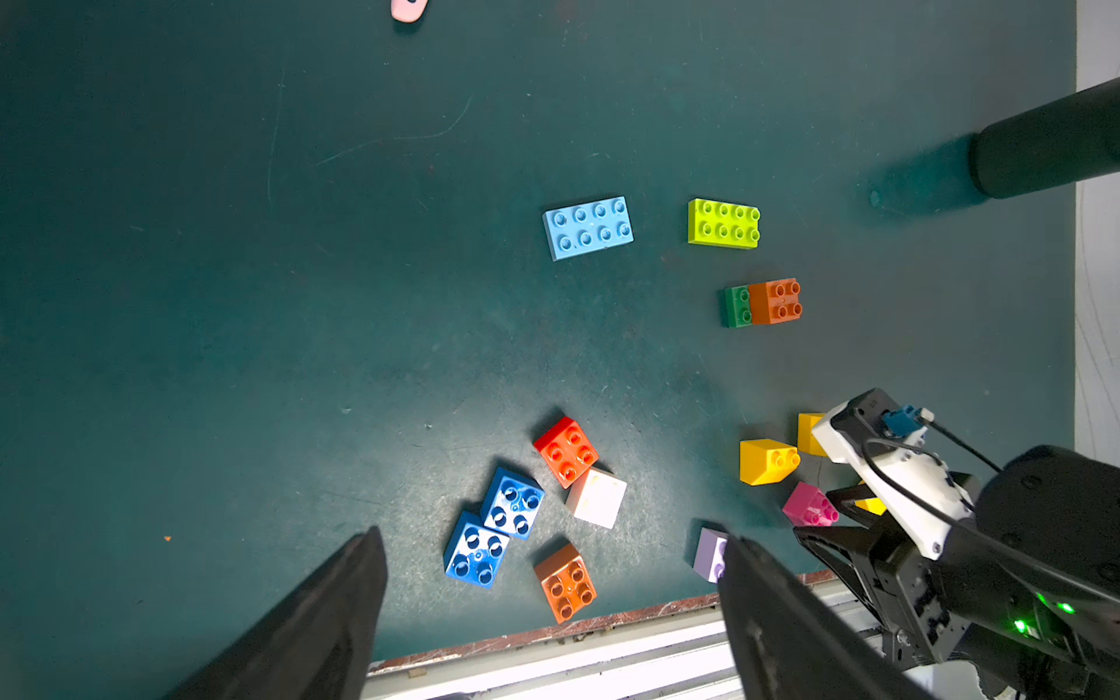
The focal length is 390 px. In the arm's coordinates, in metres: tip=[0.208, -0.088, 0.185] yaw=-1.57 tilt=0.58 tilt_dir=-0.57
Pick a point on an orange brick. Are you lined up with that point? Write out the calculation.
Orange brick: at (562, 572)
Spot straight below the gripper: (467, 426)
Error right in the image ≈ 0.061 m
Error up in the image ≈ -0.095 m
Image right, in the arm's axes = (cos(yaw), sin(yaw)) = (cos(-1.57), sin(-1.57)) = (0.001, -1.000)
Image up, in the arm's axes = (-sin(yaw), cos(yaw)) = (1.000, 0.001)
Move = error right * image right + error up * image up = 0.061 * (0.001, -1.000) + (-0.095) * (1.000, 0.001) = (-0.095, -0.061) m
New position = tip + move = (0.208, -0.088) + (-0.095, -0.061) = (0.113, -0.149) m
Length of the move = sqrt((-0.095)^2 + (-0.061)^2) = 0.113 m
Lined up (within 0.02 m)? 0.113 >= 0.02, so no
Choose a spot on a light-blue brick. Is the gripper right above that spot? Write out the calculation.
Light-blue brick: at (588, 227)
Spot straight below the gripper: (467, 426)
Error right in the image ≈ 0.083 m
Error up in the image ≈ 0.128 m
Image right, in the arm's axes = (cos(yaw), sin(yaw)) = (cos(-1.57), sin(-1.57)) = (0.001, -1.000)
Image up, in the arm's axes = (-sin(yaw), cos(yaw)) = (1.000, 0.001)
Move = error right * image right + error up * image up = 0.083 * (0.001, -1.000) + 0.128 * (1.000, 0.001) = (0.128, -0.083) m
New position = tip + move = (0.208, -0.088) + (0.128, -0.083) = (0.336, -0.171) m
Length of the move = sqrt(0.128^2 + (-0.083)^2) = 0.153 m
Lined up (within 0.02 m)? 0.153 >= 0.02, so no
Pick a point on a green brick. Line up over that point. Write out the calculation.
Green brick: at (737, 297)
Spot straight below the gripper: (467, 426)
Error right in the image ≈ 0.213 m
Error up in the image ≈ 0.085 m
Image right, in the arm's axes = (cos(yaw), sin(yaw)) = (cos(-1.57), sin(-1.57)) = (0.001, -1.000)
Image up, in the arm's axes = (-sin(yaw), cos(yaw)) = (1.000, 0.001)
Move = error right * image right + error up * image up = 0.213 * (0.001, -1.000) + 0.085 * (1.000, 0.001) = (0.085, -0.213) m
New position = tip + move = (0.208, -0.088) + (0.085, -0.213) = (0.293, -0.301) m
Length of the move = sqrt(0.085^2 + (-0.213)^2) = 0.229 m
Already lined up (within 0.02 m)? 0.229 >= 0.02, so no
